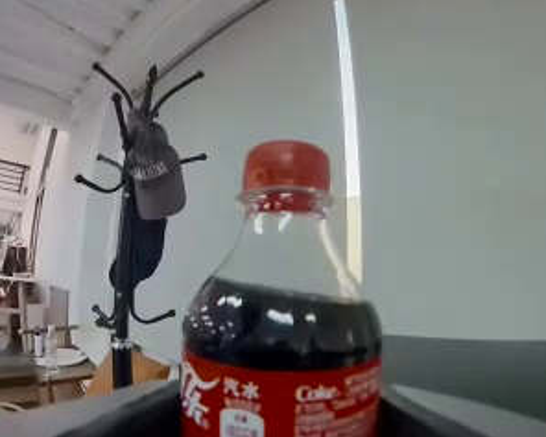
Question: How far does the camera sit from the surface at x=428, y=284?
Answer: 0.63 m

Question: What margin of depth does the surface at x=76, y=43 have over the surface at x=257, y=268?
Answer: 1.78 m

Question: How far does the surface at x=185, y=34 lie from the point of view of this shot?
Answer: 1.59 m

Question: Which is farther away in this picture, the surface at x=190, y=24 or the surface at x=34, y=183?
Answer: The surface at x=34, y=183

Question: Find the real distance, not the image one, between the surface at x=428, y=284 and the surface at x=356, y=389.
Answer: 0.69 m

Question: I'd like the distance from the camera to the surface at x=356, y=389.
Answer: 0.06 m

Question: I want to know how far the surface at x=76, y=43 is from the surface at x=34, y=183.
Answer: 5.31 m

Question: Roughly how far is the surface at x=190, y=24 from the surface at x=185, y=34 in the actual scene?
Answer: 0.09 m

